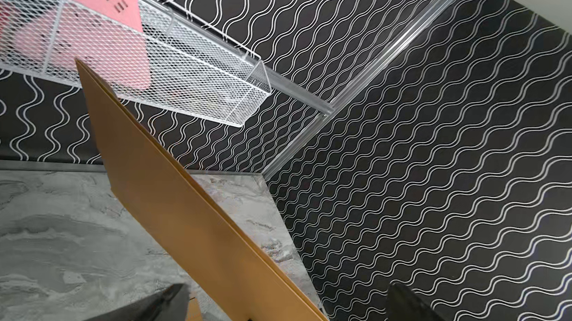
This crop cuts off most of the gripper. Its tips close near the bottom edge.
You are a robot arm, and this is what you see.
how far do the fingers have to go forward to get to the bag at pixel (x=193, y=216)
Roughly 3.8in
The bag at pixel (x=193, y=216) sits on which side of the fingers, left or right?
Left
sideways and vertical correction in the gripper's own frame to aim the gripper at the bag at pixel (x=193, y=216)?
3.2in to the left and 1.4in down
